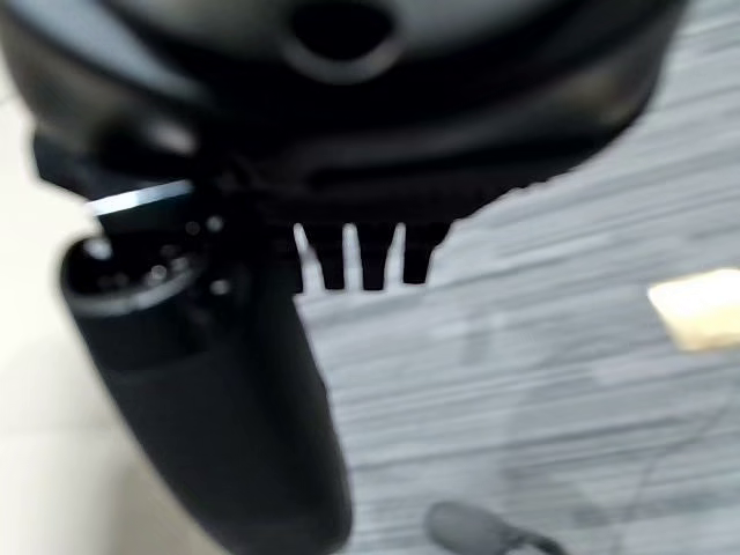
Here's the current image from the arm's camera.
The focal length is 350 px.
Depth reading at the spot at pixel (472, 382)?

around 0.630 meters

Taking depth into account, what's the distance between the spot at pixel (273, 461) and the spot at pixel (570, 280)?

around 0.694 meters

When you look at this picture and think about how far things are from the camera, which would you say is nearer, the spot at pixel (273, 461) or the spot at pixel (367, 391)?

the spot at pixel (273, 461)

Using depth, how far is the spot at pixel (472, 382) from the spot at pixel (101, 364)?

around 0.633 meters

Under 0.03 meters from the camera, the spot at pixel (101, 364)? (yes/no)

no

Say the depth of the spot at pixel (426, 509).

around 0.584 meters

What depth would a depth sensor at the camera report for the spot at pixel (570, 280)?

around 0.649 meters

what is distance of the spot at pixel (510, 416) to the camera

around 0.598 meters

